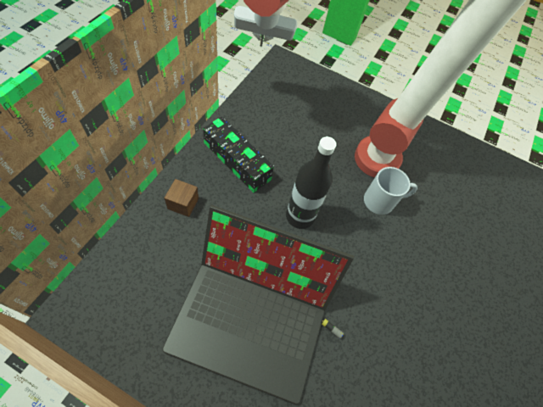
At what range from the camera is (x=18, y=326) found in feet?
2.22

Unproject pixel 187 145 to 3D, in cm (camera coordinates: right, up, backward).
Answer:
(-23.1, 16.1, -102.8)

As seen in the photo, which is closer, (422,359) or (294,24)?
(422,359)

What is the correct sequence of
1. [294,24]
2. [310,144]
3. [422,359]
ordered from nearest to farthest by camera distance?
1. [422,359]
2. [294,24]
3. [310,144]

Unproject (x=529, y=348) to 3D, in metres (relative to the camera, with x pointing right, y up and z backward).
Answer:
(0.593, -0.333, -0.855)

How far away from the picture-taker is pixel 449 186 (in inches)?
41.53

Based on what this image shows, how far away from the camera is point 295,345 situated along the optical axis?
0.79m

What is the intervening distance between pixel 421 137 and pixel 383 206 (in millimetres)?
325

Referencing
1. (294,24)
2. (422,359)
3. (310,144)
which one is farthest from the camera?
(310,144)

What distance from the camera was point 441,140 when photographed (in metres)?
1.14

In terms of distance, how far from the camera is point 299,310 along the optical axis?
2.717 feet

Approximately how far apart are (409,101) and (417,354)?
562mm

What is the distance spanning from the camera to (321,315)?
82.9 centimetres

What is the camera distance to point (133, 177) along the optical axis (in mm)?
1353

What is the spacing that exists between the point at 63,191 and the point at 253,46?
156.3 centimetres

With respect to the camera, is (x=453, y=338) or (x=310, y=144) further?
(x=310, y=144)

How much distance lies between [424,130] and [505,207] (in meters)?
0.32

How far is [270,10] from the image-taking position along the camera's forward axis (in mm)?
729

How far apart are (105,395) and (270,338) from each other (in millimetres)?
342

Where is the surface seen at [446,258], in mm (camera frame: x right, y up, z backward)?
(445, -139, -944)

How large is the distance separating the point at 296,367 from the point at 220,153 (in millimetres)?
556

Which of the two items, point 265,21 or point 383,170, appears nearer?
point 265,21

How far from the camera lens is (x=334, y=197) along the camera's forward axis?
99.7cm
